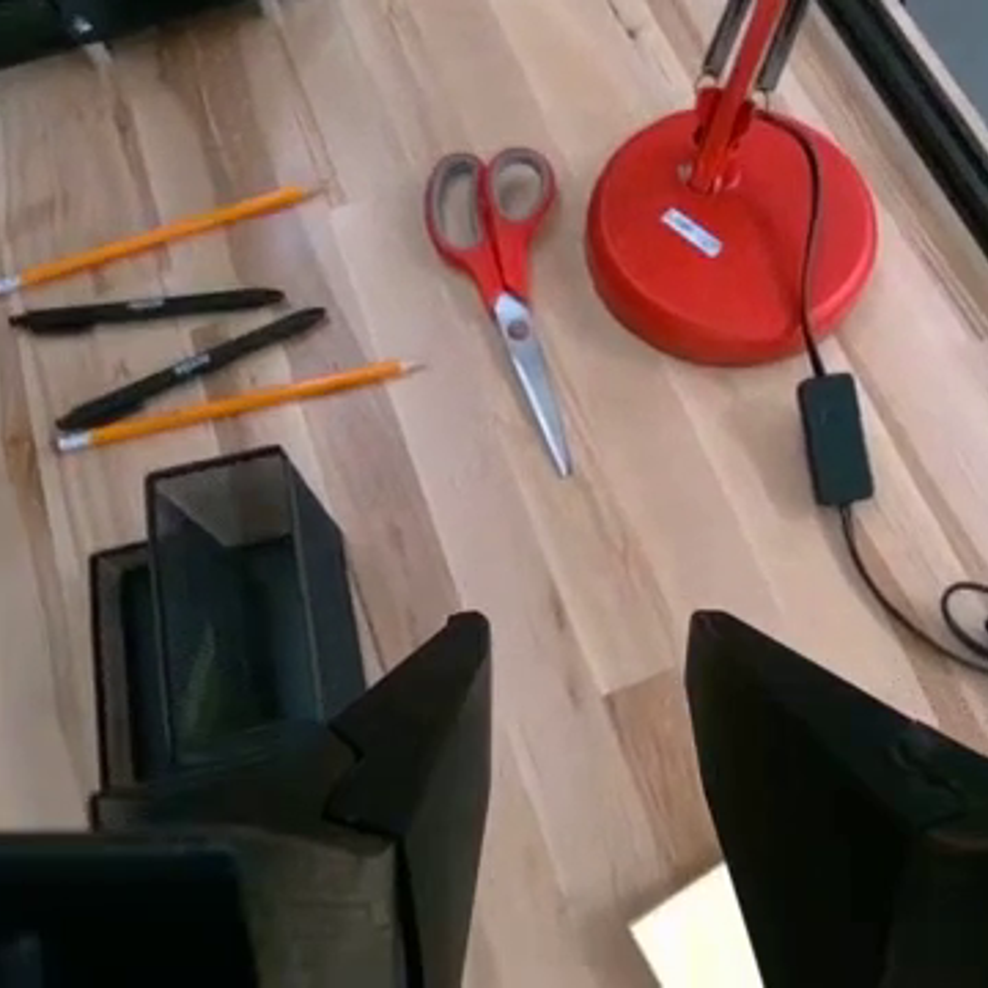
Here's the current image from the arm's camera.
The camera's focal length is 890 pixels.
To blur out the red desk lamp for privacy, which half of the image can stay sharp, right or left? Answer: left
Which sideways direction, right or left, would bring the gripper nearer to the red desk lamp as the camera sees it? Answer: right
